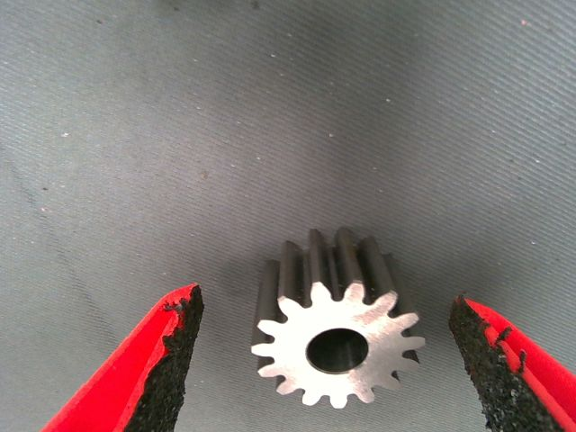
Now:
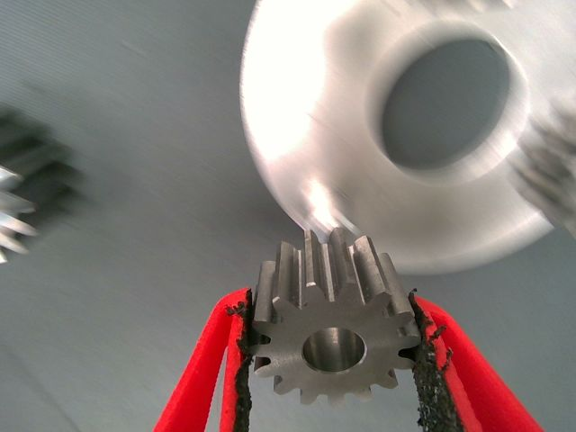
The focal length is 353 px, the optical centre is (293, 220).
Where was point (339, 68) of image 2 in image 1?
out of view
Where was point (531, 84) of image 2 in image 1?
out of view
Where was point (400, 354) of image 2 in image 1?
on the gripper
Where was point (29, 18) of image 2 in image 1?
out of view
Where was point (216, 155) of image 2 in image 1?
out of view
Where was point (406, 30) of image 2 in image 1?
out of view
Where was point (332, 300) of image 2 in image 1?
moved
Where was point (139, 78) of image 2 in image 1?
out of view
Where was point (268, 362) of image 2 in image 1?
on the gripper
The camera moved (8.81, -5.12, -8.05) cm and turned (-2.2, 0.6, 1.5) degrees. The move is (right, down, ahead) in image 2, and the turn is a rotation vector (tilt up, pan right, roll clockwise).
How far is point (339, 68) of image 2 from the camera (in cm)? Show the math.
Match in image 1: out of view, so can't triangulate
Depth: about 11.7 cm
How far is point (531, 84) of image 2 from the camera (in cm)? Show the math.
Match in image 1: out of view, so can't triangulate
Depth: about 12.2 cm
